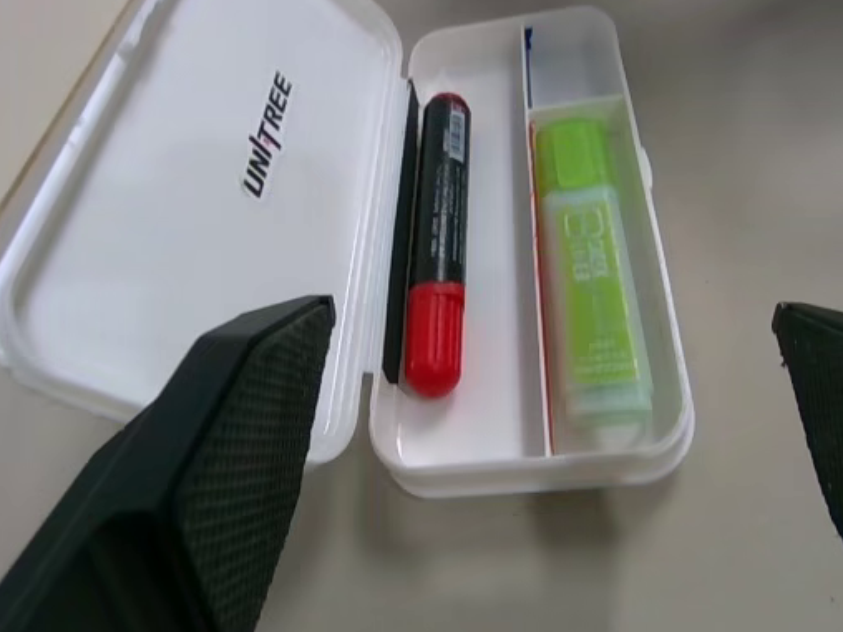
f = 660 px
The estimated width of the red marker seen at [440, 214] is 0.6 inches.
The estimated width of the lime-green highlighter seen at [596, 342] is 1.0 inches.
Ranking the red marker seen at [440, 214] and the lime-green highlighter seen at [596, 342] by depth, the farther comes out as the red marker.
